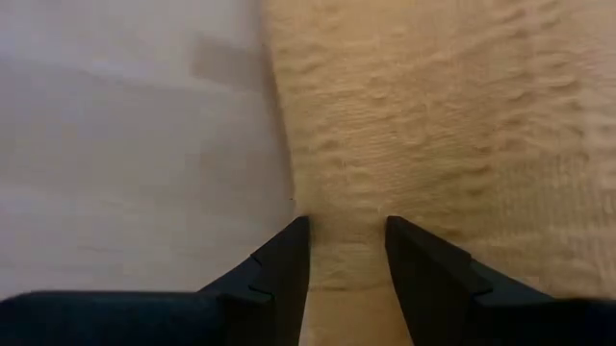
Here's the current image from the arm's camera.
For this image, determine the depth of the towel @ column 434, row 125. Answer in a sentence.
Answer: The camera is separated from the towel @ column 434, row 125 by 0.115 meters.
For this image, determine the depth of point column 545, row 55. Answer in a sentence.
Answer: The camera is separated from point column 545, row 55 by 0.109 meters.
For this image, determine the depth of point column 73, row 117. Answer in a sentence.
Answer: The camera is separated from point column 73, row 117 by 0.104 meters.
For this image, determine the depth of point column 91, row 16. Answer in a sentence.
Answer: The camera is separated from point column 91, row 16 by 0.106 meters.
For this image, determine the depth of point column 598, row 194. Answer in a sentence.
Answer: The camera is separated from point column 598, row 194 by 0.103 meters.
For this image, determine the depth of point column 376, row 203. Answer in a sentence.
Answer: The camera is separated from point column 376, row 203 by 0.114 meters.
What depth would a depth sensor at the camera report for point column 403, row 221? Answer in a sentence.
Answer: The camera is separated from point column 403, row 221 by 0.096 meters.
